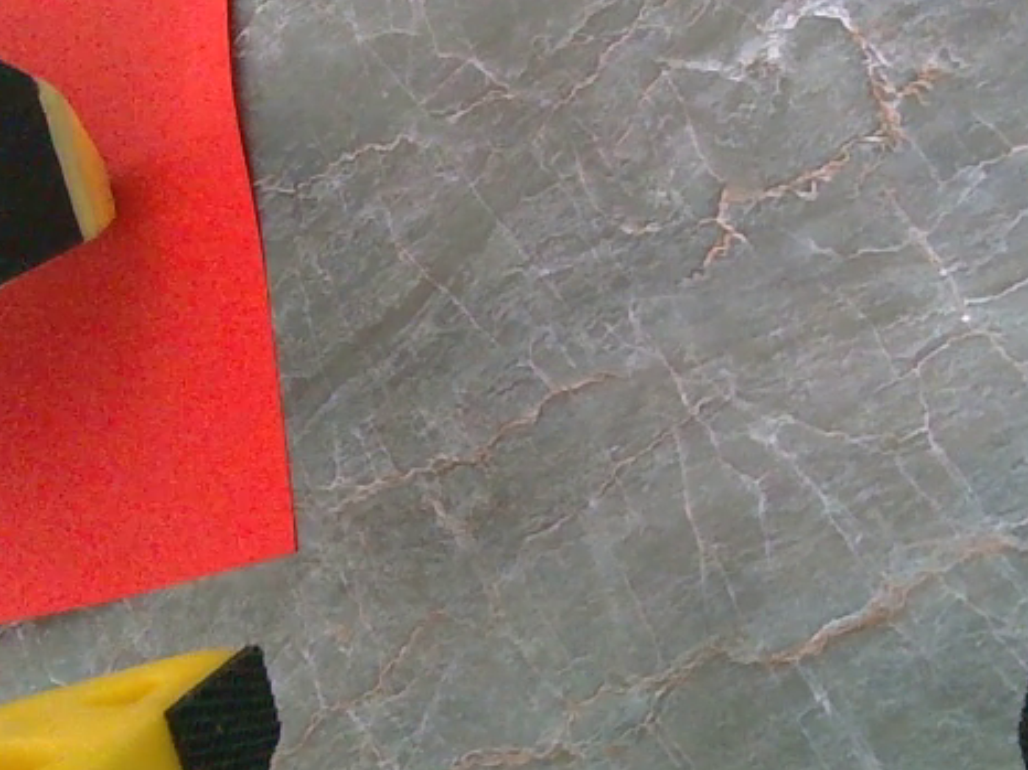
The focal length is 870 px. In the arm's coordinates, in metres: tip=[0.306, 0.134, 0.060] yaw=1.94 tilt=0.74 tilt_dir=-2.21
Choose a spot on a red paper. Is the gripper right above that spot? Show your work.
Red paper: pixel (111, 464)
Where the gripper would land: (781, 636)
Error right in the image ~ -0.163 m
Error up in the image ~ 0.031 m
Image right, in the arm's axes = (cos(yaw), sin(yaw)) = (cos(1.94), sin(1.94)) = (-0.361, 0.933)
Image up, in the arm's axes = (-sin(yaw), cos(yaw)) = (-0.933, -0.361)
Move = error right * image right + error up * image up = -0.163 * (-0.361, 0.933) + 0.031 * (-0.933, -0.361) = (0.030, -0.163) m
New position = tip + move = (0.306, 0.134) + (0.030, -0.163) = (0.336, -0.029) m
Length of the move = sqrt(0.030**2 + (-0.163)**2) = 0.166 m
Lined up (within 0.02 m)? 0.166 >= 0.02, so no
